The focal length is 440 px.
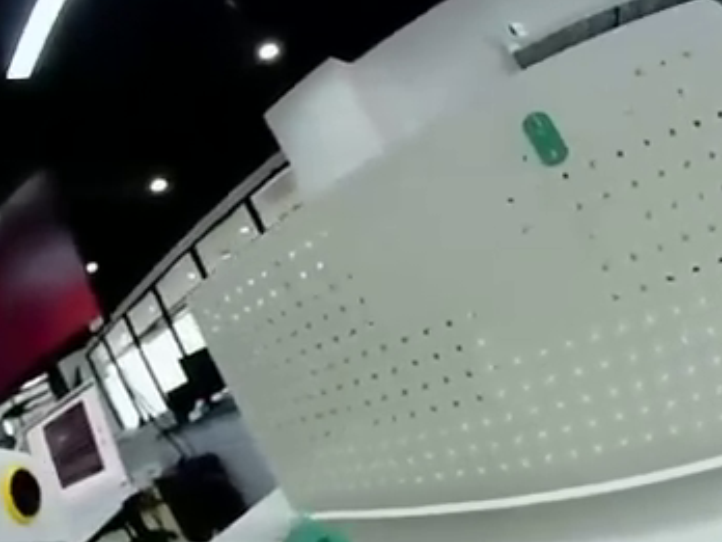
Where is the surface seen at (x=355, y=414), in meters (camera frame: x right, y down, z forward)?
(-0.004, 0.162, 0.480)

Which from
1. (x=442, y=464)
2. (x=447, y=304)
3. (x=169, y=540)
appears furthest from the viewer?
(x=169, y=540)

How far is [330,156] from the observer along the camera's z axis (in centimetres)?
293.8

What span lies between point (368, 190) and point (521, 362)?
21.1 centimetres

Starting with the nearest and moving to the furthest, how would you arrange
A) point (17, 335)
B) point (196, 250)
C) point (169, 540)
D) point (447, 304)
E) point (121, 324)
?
point (447, 304) < point (17, 335) < point (169, 540) < point (196, 250) < point (121, 324)

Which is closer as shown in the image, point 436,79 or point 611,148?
point 611,148

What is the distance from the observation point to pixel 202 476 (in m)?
2.419

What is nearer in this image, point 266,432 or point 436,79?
point 266,432

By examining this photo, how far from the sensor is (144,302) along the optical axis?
5.338 m

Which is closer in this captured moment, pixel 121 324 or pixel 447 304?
pixel 447 304

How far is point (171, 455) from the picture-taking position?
8.987 feet

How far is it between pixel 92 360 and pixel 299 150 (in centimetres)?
468.6

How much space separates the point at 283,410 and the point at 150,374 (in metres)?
5.421

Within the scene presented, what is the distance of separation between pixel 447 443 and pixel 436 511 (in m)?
0.098

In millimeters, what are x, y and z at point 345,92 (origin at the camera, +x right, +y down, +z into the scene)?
(-70, -1218, 2803)

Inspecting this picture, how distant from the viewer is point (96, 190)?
3.338 metres

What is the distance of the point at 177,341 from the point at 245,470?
3249mm

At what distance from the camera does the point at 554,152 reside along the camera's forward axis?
324mm

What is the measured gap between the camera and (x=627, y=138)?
0.951 ft

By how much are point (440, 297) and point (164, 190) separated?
3.805 m

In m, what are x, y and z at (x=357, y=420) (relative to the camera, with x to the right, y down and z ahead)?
(-0.002, 0.169, 0.478)

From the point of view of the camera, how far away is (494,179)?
355 mm

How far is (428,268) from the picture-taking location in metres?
0.403
